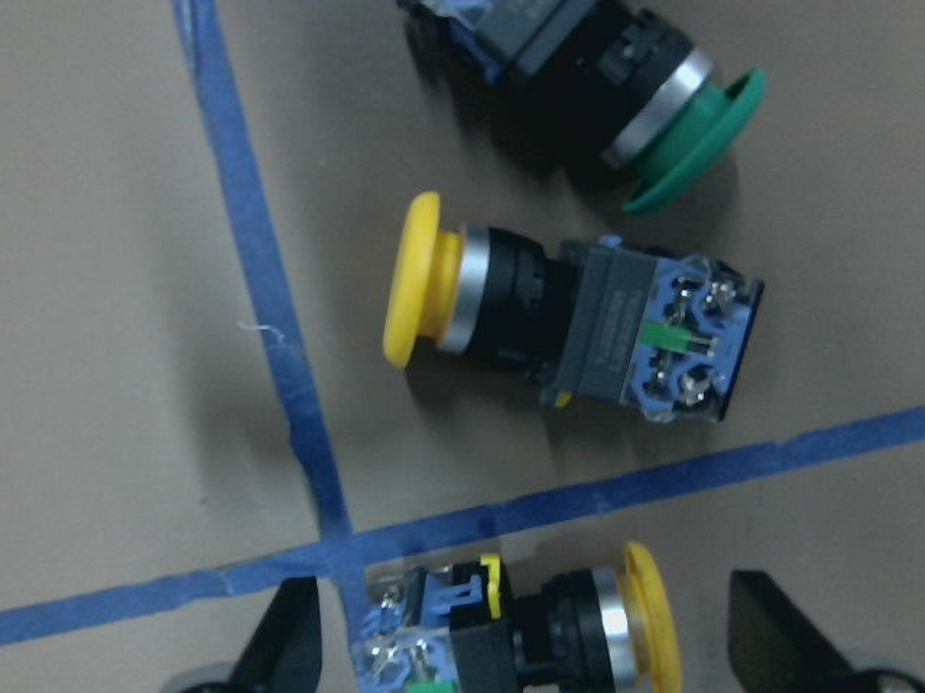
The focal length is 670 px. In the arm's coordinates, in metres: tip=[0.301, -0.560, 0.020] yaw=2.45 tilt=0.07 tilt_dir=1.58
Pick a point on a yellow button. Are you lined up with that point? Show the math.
Yellow button: at (577, 635)
Where the gripper would land: (508, 545)
Gap right in the picture ≈ 0.014 m
Gap up in the picture ≈ -0.009 m
Picture right, in the arm's axes = (cos(yaw), sin(yaw)) = (cos(2.45), sin(2.45)) = (-0.770, 0.638)
Picture up, in the arm's axes = (-sin(yaw), cos(yaw)) = (-0.638, -0.770)
Move = gap right × picture right + gap up × picture up = 0.014 × (-0.770, 0.638) + (-0.009) × (-0.638, -0.770) = (-0.005, 0.016) m
Goal = tip + move = (0.301, -0.560) + (-0.005, 0.016) = (0.296, -0.544) m
Length of the move = √((-0.005)² + 0.016²) = 0.017 m
Lined up (within 0.02 m)? 0.017 < 0.02, so yes
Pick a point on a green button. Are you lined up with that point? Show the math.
Green button: at (635, 85)
Where the gripper would land: (508, 545)
Gap right in the picture ≈ 0.024 m
Gap up in the picture ≈ 0.112 m
Picture right, in the arm's axes = (cos(yaw), sin(yaw)) = (cos(2.45), sin(2.45)) = (-0.770, 0.638)
Picture up, in the arm's axes = (-sin(yaw), cos(yaw)) = (-0.638, -0.770)
Move = gap right × picture right + gap up × picture up = 0.024 × (-0.770, 0.638) + 0.112 × (-0.638, -0.770) = (-0.090, -0.071) m
Goal = tip + move = (0.301, -0.560) + (-0.090, -0.071) = (0.211, -0.631) m
Length of the move = √((-0.090)² + (-0.071)²) = 0.115 m
Lined up (within 0.02 m)? 0.115 ≥ 0.02, so no
